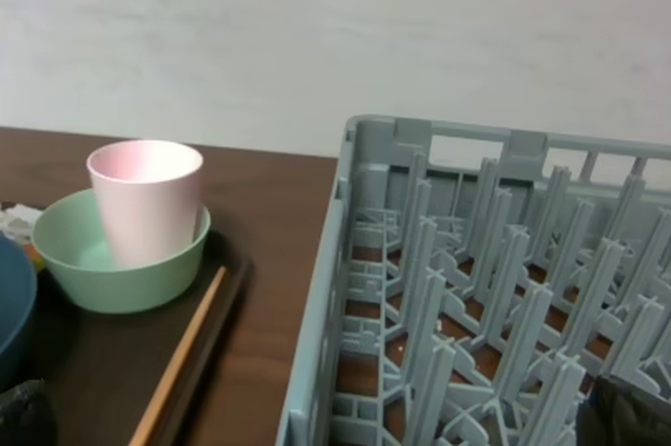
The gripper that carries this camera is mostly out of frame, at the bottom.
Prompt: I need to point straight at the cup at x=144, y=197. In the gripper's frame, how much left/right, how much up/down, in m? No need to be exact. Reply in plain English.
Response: The sideways and vertical offset from the gripper's axis to the cup at x=144, y=197 is 0.11 m to the left and 0.05 m down.

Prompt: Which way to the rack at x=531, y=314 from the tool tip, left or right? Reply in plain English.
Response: The side of the gripper that the rack at x=531, y=314 is on is the right.

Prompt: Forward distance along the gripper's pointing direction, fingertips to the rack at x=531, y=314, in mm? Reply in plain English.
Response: The approach depth from the fingertips to the rack at x=531, y=314 is about 154 mm.

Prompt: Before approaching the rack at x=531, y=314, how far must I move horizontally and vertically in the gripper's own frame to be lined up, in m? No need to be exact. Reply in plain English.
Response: The in-plane displacement from the gripper axis to the rack at x=531, y=314 amounts to 0.11 m to the right and 0.08 m down.

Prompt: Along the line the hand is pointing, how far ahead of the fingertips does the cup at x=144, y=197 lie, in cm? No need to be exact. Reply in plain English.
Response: The approach depth from the fingertips to the cup at x=144, y=197 is about 24 cm.

